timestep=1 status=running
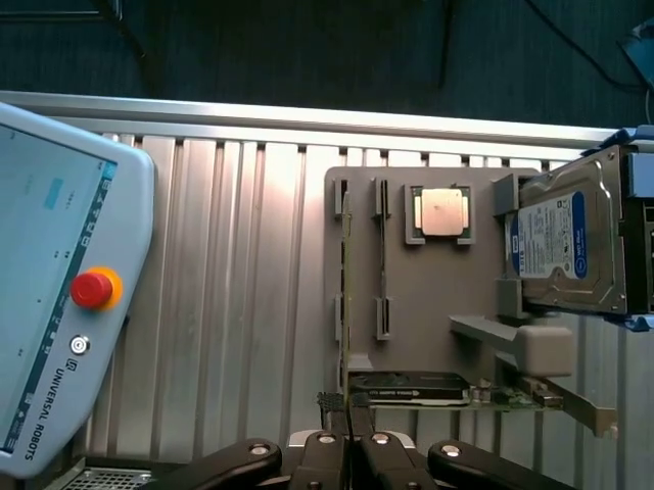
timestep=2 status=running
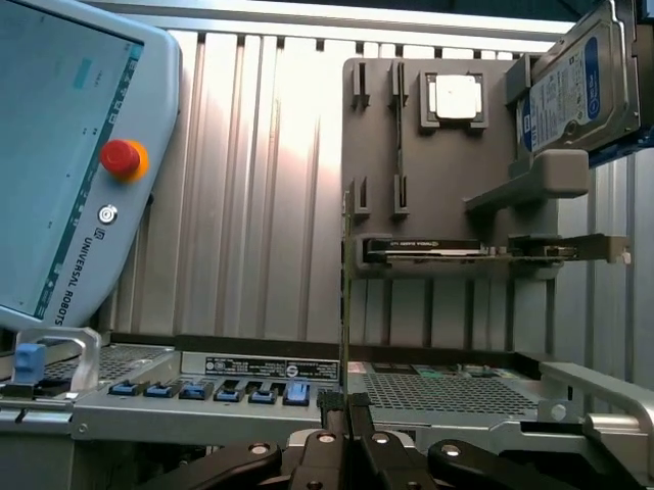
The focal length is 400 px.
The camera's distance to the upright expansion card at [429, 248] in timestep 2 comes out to three hundred nine millimetres.
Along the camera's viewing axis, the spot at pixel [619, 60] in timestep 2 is two hundred fifty-four millimetres out.
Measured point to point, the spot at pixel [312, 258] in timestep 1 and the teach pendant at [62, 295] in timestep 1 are two hundred nineteen millimetres apart.
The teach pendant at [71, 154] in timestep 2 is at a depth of three hundred fifty-seven millimetres.
